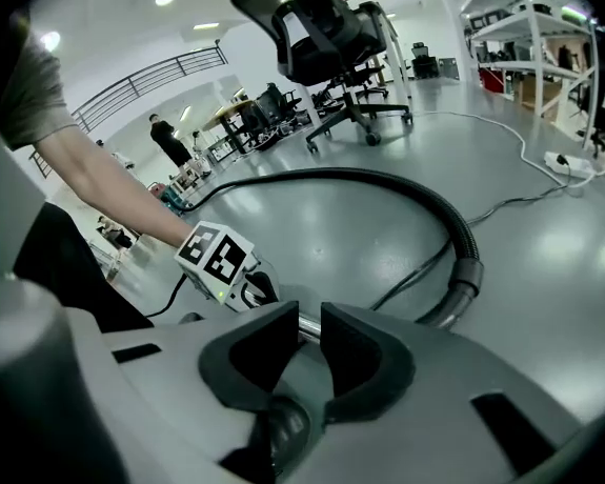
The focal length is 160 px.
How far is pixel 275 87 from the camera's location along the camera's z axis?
3004mm

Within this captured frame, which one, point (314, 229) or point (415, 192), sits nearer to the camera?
point (415, 192)

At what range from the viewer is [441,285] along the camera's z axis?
0.210m

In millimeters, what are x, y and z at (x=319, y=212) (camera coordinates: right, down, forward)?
(52, -92, 480)

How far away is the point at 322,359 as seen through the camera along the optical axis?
234 millimetres

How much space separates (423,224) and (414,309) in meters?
0.187

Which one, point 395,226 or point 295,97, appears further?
point 295,97

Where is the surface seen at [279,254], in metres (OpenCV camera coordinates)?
(-0.064, 0.034, 0.440)

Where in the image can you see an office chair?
(323,26)

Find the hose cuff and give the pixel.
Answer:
[465,279]

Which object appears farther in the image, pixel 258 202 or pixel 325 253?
pixel 258 202

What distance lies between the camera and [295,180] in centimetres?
71.5

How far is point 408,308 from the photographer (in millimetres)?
219

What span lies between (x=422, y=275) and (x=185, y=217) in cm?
173.6

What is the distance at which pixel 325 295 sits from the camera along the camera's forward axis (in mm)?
305

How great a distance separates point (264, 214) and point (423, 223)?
53.9 centimetres

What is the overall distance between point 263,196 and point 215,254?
2.021ft

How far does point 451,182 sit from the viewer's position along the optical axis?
31.6 centimetres

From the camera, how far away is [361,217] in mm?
390
